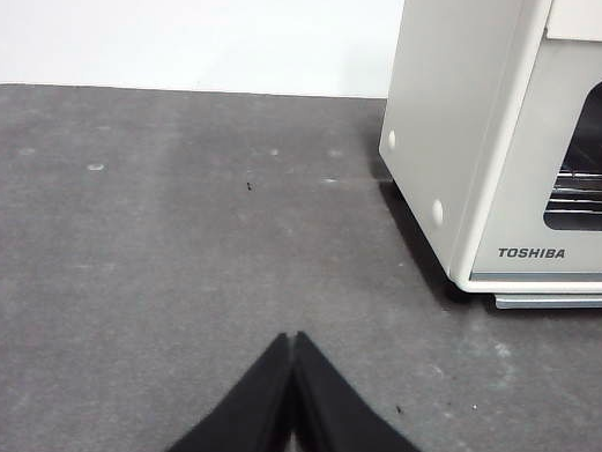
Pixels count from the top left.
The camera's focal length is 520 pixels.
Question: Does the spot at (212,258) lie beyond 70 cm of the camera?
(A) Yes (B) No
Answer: B

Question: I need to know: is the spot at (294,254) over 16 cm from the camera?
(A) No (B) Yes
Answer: B

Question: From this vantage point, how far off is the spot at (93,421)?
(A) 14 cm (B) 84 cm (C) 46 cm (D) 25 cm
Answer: D

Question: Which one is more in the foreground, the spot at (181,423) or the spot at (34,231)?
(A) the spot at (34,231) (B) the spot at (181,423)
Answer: B

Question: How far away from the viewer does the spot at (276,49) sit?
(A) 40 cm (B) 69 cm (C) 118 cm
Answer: B

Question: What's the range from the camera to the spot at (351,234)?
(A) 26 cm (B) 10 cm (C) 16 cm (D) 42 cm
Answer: D

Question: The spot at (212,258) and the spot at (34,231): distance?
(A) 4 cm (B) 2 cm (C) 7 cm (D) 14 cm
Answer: D

